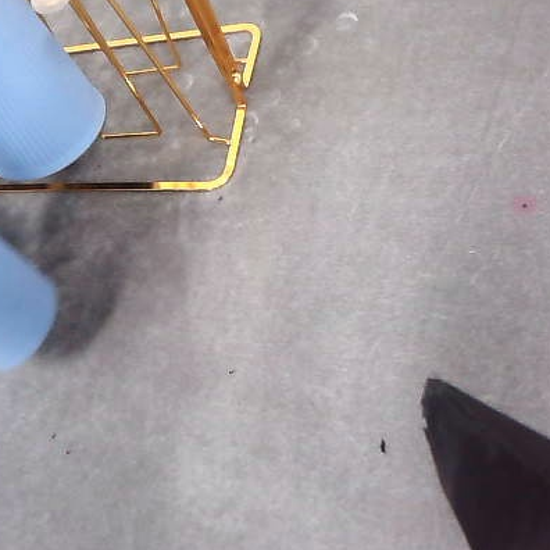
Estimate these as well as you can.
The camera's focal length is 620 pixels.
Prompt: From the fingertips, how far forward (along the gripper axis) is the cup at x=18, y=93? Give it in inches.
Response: Approximately 9.4 in.

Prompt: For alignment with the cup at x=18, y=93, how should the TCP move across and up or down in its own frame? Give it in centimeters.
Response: Move the gripper 9.3 cm to the left and 3.0 cm up.

